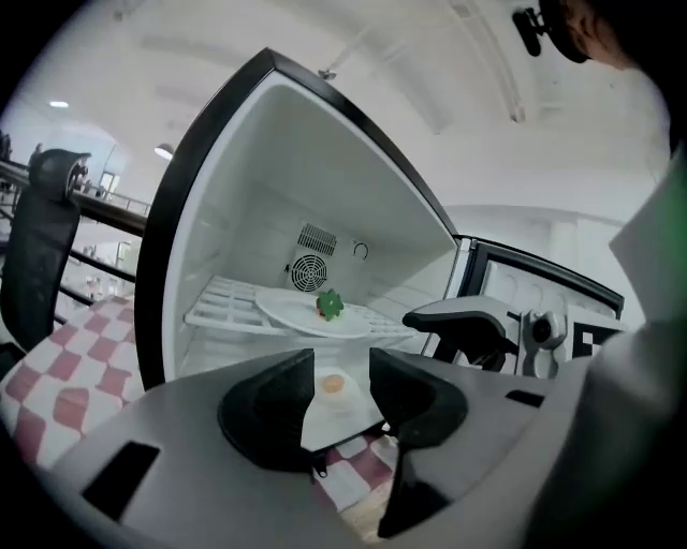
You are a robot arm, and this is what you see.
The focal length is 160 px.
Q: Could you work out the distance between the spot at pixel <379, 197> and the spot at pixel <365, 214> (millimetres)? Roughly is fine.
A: approx 69 mm
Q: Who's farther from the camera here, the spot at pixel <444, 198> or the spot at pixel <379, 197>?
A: I'd go with the spot at pixel <444, 198>.
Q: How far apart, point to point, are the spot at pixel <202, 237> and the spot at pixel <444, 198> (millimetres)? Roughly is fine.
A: 2013 mm
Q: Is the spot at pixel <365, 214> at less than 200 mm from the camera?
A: Nope
